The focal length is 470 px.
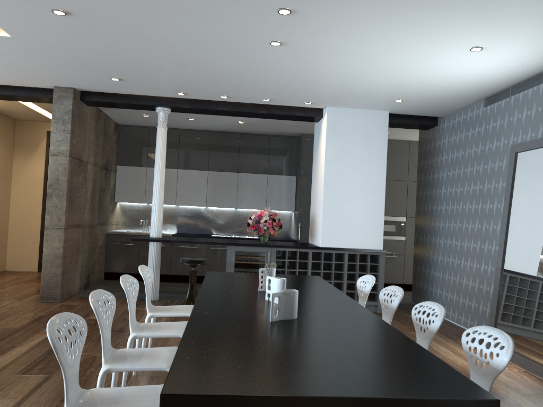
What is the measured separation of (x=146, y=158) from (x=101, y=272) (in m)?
2.35

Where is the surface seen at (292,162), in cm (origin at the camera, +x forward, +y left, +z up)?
(954, -42, 83)

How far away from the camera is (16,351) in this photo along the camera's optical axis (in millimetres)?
4259

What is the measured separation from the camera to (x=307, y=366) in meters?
1.94

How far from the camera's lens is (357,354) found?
84.7 inches

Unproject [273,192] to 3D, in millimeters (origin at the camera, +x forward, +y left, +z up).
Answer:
(9489, -37, 230)

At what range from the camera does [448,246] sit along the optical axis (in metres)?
6.76

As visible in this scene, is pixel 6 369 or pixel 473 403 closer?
pixel 473 403

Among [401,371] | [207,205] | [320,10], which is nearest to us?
[401,371]

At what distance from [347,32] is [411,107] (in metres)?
2.87

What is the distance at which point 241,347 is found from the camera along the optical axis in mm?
2166

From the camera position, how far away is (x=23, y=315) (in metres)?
5.64

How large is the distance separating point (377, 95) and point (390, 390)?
16.4ft

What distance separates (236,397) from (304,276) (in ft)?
11.1

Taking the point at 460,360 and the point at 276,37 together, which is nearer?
the point at 276,37

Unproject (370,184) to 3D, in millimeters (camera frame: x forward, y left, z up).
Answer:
(6933, -1458, 278)

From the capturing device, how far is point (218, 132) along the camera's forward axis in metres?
9.42

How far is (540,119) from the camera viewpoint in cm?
489

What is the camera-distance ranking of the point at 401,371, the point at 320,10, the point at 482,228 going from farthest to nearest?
the point at 482,228 > the point at 320,10 > the point at 401,371

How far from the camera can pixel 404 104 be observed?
6.53 metres

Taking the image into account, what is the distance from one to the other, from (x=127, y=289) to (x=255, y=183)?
618 centimetres

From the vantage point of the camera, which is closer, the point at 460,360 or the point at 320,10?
the point at 320,10

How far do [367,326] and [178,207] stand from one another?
24.2 feet
